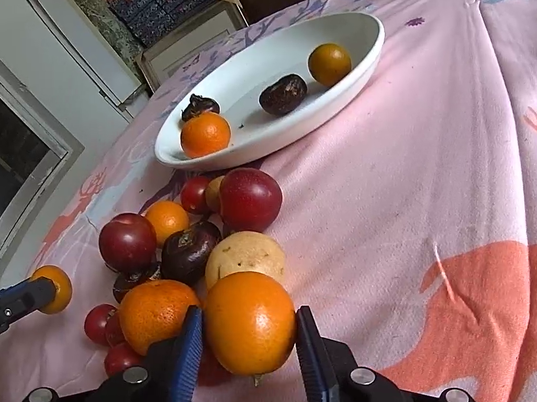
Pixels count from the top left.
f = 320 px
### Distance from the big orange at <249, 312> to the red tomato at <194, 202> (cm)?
14.4 centimeters

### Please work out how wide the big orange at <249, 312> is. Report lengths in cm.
3.2 centimeters

